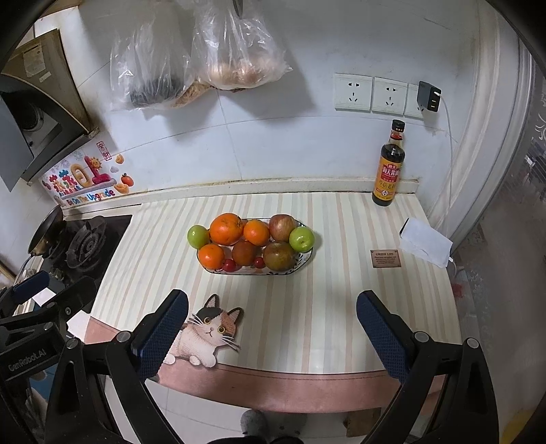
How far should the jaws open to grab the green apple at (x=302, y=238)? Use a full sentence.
A grasp on the green apple at (x=302, y=238) requires a jaw opening of about 5.2 cm.
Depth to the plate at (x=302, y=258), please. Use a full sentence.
The plate at (x=302, y=258) is at a depth of 45.1 cm.
